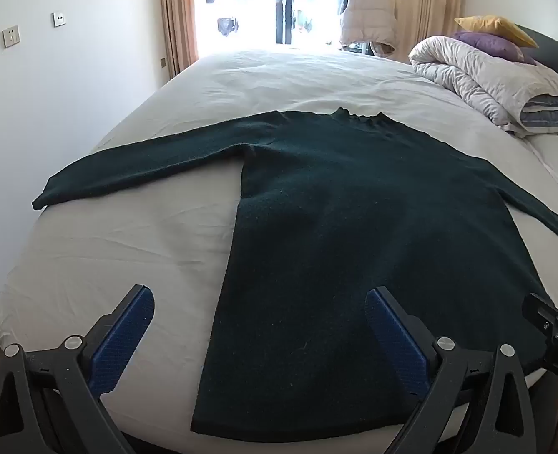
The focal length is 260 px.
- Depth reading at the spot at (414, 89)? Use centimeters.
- about 87.8 centimetres
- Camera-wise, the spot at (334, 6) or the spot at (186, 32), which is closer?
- the spot at (186, 32)
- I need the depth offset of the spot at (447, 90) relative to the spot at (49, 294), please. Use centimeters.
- about 76.2 centimetres
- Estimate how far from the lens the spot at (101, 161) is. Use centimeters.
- about 43.3 centimetres
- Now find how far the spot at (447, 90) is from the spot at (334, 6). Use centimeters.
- about 240.8 centimetres
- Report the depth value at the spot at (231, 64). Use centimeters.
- about 97.9 centimetres
